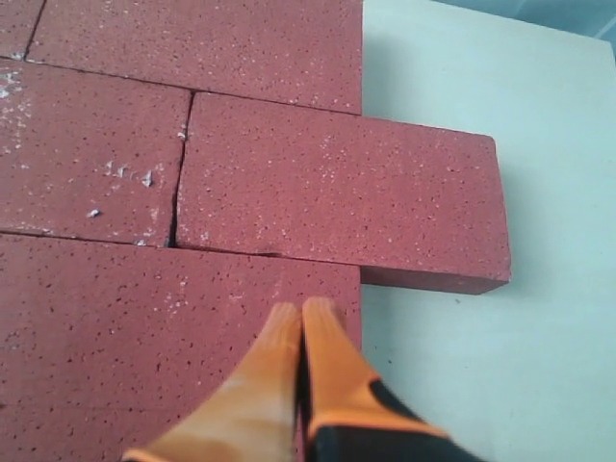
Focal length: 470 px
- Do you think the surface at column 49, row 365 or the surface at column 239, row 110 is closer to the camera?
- the surface at column 49, row 365
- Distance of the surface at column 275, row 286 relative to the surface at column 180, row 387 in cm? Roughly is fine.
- about 8 cm
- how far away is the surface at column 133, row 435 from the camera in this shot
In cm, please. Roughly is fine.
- about 25 cm
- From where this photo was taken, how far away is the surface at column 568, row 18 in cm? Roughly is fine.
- about 49 cm
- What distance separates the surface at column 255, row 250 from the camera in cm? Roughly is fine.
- about 30 cm
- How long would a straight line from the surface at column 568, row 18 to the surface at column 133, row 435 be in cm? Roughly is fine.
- about 54 cm
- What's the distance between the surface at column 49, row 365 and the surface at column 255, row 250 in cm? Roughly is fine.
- about 13 cm
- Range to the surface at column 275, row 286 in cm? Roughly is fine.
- about 30 cm
